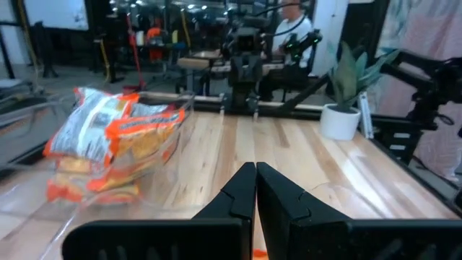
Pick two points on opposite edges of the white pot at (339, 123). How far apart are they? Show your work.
Actual span ≈ 7.8 cm
Edge pixels: (335, 139), (341, 112)
Span in the image = √((341 − 335)² + (139 − 112)²) = 28 px
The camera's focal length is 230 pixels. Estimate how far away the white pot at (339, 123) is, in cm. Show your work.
Distance = focal length × actual span ÷ span in the image = 230 × 7.8 ÷ 28 = 64.1 cm
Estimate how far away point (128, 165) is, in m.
0.30
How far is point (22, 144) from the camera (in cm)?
40.4
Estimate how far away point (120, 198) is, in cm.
32.8
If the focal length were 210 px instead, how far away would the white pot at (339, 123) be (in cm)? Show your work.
Distance = focal length × actual span ÷ span in the image = 210 × 7.8 ÷ 28 = 58.5 cm
